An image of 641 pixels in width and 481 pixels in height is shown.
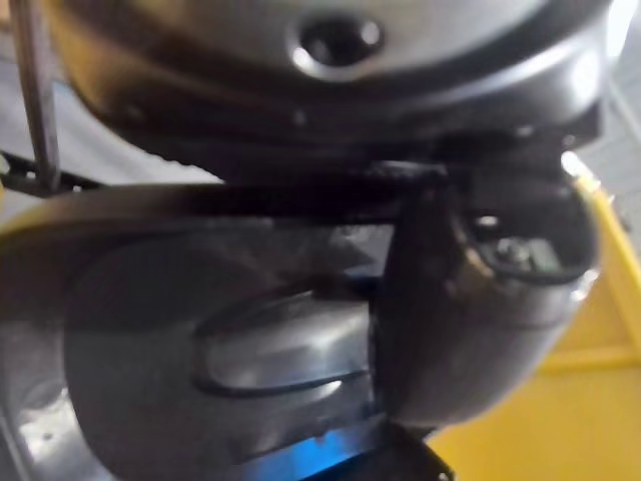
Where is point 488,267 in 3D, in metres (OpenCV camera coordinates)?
(0.026, 0.002, 0.051)

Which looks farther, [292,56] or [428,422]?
[428,422]

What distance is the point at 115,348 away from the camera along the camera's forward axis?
7.0cm

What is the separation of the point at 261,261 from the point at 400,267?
0.032 metres

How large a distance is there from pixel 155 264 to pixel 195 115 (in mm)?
33

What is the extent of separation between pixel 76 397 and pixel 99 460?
0.021 m

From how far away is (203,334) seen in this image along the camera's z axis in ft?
0.243

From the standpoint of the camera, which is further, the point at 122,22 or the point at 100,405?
the point at 100,405

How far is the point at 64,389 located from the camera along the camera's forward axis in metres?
0.069

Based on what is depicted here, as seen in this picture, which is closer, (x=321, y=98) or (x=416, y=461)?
(x=321, y=98)

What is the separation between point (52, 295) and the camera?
62 mm

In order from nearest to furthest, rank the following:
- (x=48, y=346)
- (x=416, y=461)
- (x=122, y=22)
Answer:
(x=122, y=22) < (x=48, y=346) < (x=416, y=461)

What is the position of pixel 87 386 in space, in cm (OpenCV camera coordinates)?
(-5.9, 3.1, 7.1)

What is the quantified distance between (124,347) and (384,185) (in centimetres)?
7.1

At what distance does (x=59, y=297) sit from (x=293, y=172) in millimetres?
56

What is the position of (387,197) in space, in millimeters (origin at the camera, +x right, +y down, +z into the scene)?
(12, -14, 69)

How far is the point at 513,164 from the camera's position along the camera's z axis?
2.20 inches

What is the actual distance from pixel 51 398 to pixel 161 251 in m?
0.045

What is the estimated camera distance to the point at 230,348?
7.7cm

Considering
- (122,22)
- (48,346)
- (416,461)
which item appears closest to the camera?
(122,22)

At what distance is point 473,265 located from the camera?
52 millimetres

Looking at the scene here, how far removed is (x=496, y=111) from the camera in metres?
0.049

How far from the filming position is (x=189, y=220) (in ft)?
0.205
